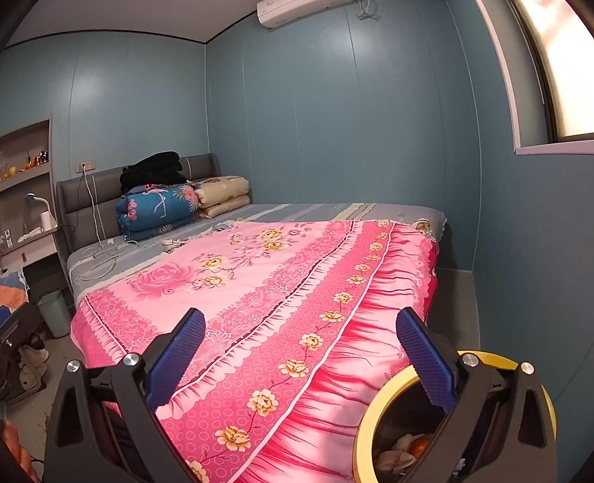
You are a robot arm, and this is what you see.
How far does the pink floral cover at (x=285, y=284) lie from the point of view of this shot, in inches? 27.3
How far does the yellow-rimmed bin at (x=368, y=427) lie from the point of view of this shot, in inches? 7.6
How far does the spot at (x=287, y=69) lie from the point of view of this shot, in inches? 68.1
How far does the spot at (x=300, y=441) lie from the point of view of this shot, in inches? 9.2
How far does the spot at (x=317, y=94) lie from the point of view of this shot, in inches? 66.1
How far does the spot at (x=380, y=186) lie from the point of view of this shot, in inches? 65.4
